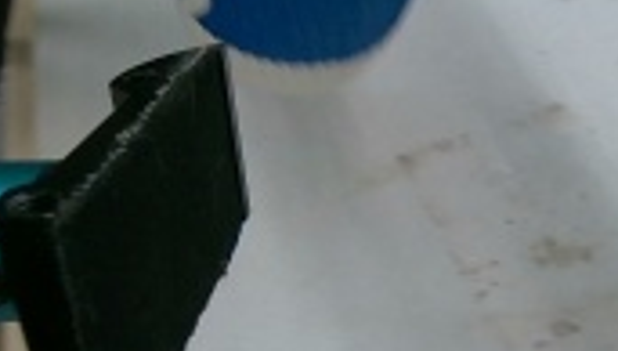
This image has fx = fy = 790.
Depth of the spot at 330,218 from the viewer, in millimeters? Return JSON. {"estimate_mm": 306}
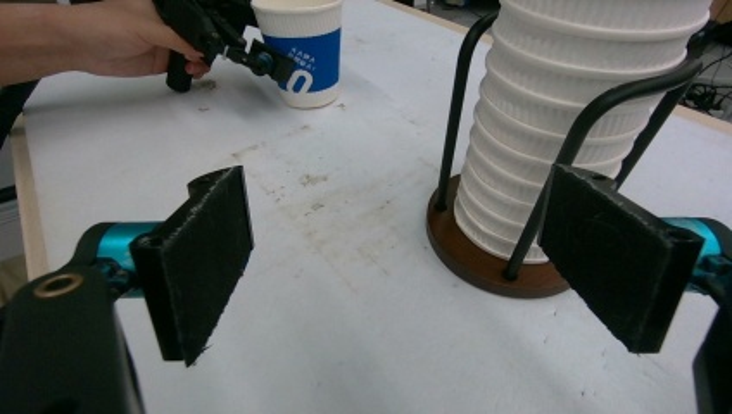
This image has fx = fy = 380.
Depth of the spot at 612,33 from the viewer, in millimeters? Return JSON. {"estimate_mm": 132}
